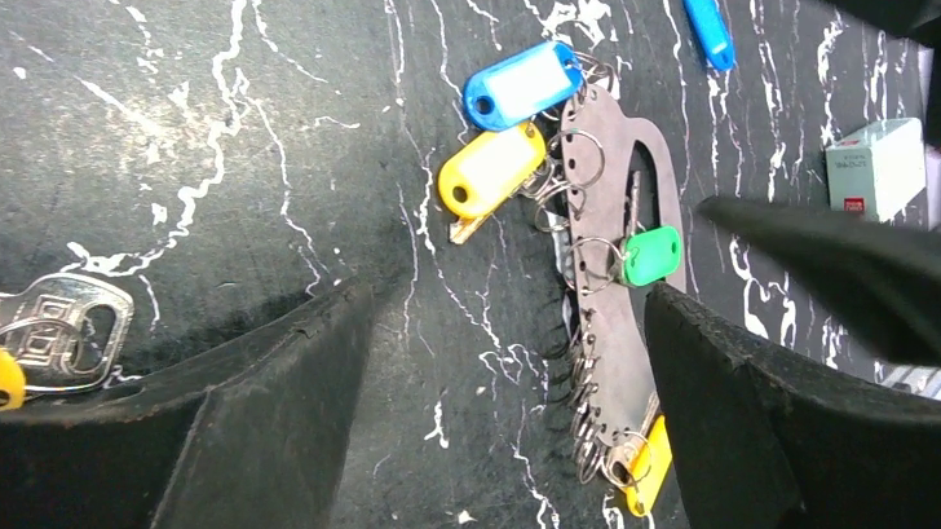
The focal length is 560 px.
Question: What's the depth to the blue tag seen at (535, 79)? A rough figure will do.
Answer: The depth is 199 mm.

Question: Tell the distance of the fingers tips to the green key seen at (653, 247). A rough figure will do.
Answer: approx 115 mm

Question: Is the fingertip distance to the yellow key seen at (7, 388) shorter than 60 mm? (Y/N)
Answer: N

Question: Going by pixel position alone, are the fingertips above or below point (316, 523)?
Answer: In the image, the fingertips are above point (316, 523).

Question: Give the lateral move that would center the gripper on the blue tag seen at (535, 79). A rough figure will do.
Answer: Roughly 9 mm right for the blue tag seen at (535, 79).

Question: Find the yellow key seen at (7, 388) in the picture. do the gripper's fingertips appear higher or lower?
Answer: In the picture, the gripper's fingertips appear higher than the yellow key seen at (7, 388).

